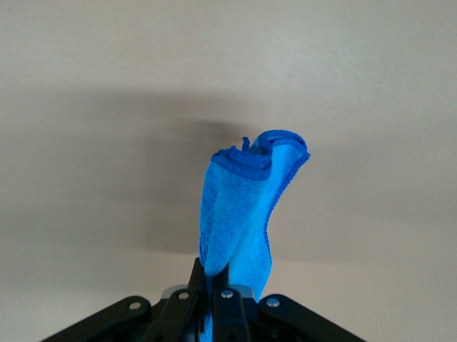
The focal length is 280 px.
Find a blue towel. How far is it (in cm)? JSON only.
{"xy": [246, 181], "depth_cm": 15.0}
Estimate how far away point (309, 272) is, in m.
0.36
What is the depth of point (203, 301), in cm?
12.7
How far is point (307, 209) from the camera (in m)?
0.33
